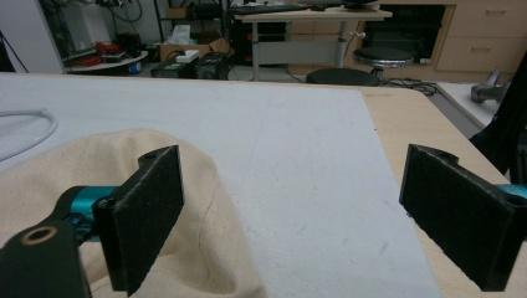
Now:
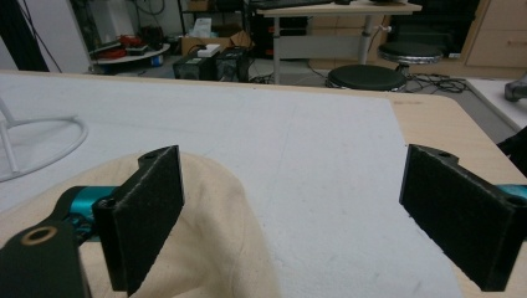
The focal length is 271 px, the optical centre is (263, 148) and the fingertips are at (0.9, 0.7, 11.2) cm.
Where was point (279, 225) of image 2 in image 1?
[251, 201]
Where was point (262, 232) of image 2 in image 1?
[235, 208]
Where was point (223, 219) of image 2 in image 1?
[192, 186]
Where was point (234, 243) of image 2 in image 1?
[203, 211]
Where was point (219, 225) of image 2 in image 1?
[190, 195]
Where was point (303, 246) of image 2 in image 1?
[275, 218]
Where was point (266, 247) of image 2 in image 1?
[239, 221]
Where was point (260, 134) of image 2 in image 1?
[235, 123]
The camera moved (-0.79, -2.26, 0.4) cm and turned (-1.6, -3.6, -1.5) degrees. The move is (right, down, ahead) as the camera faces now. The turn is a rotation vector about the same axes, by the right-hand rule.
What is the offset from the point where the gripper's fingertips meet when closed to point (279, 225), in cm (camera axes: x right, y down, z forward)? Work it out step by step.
Same point in image 1: (251, 201)
Lens distortion: small
With the camera's turn undone = (251, 201) rotated by (1.6, 3.6, 1.5) degrees = (267, 193)
Disparity in y = 193 - 225 = -32 px
Pixels from centre = 193 - 148 = 45 px
Depth = (focal length × move down - pixels from centre × move ahead) / disparity = (271 × (-2.26) - 45 × 0.4) / (-32) = (-612.46 - 18) / (-32) = -630.46 / (-32) = 19.7 cm
Right of the camera = (x - centre x) × depth / focal length = (279 - 263) × 19.7 / 271 = 1.2 cm
Down from the camera = (y - centre y) × depth / focal length = (225 - 148) × 19.7 / 271 = 5.6 cm
From the fingertips = (right, down, depth) - fingertips = (1.2, 5.6, 19.7) - (0.9, 0.7, 11.2) = (0.3, 4.9, 8.5) cm
Between the fingers? no
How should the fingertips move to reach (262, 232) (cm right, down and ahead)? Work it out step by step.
Same point in image 1: (235, 208)
Lens distortion: small
With the camera's turn undone = (235, 208) rotated by (1.6, 3.6, 1.5) degrees = (251, 199)
Disparity in y = 199 - 232 = -33 px
Pixels from centre = 199 - 148 = 51 px
Depth = (focal length × move down - pixels from centre × move ahead) / disparity = (271 × (-2.26) - 51 × 0.4) / (-33) = (-612.46 - 20.4) / (-33) = -632.86 / (-33) = 19.2 cm
Right of the camera = (x - centre x) × depth / focal length = (262 - 263) × 19.2 / 271 = -0.1 cm
Down from the camera = (y - centre y) × depth / focal length = (232 - 148) × 19.2 / 271 = 6.0 cm
From the fingertips = (right, down, depth) - fingertips = (-0.1, 6.0, 19.2) - (0.9, 0.7, 11.2) = (-1.0, 5.3, 8.0) cm
Between the fingers? no
